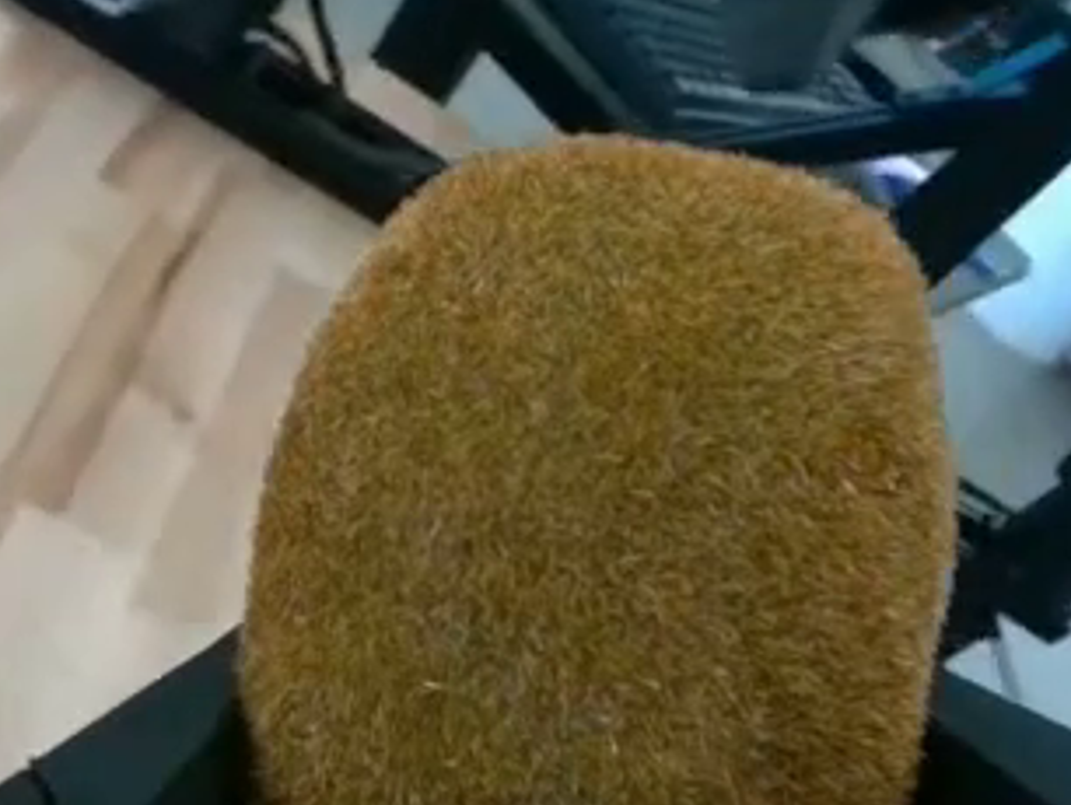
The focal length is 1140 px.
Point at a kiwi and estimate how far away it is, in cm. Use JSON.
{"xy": [600, 572], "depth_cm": 7.5}
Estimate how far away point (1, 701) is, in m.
0.313
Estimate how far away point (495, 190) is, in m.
0.083
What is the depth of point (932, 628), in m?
0.077
